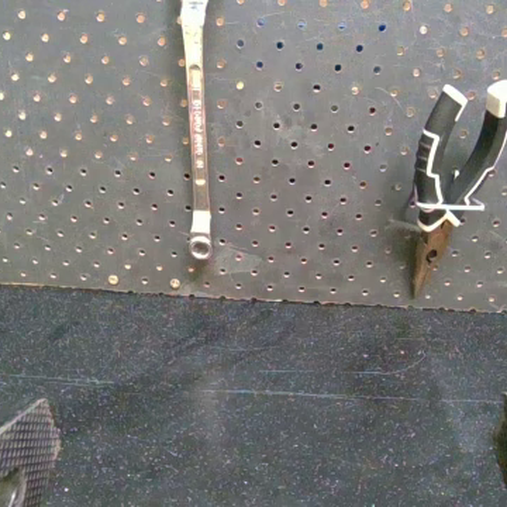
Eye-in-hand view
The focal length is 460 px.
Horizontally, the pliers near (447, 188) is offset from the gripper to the right.
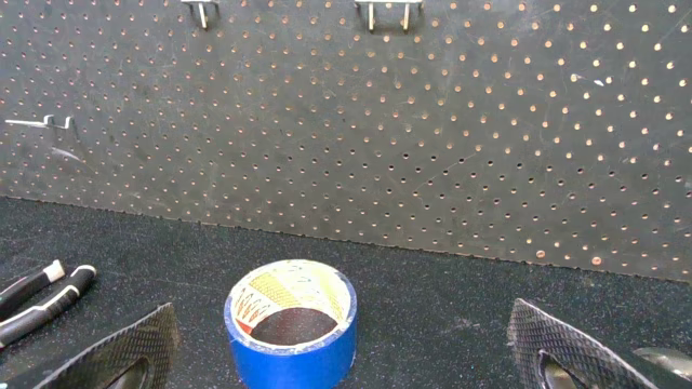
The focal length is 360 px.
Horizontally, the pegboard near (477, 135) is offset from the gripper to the right.
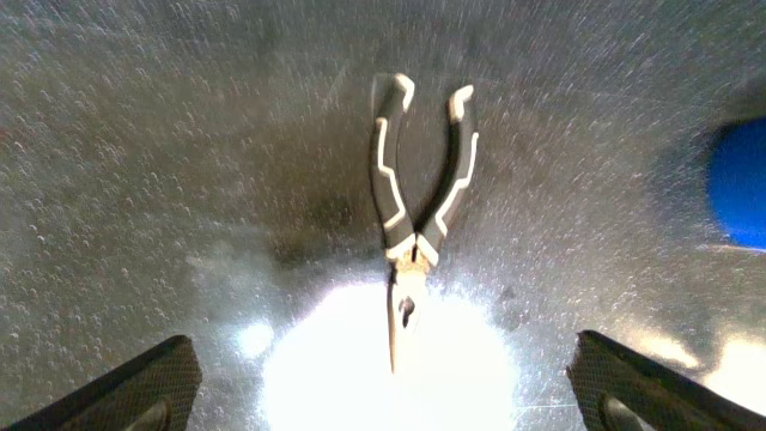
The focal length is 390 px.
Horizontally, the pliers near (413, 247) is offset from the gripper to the right.
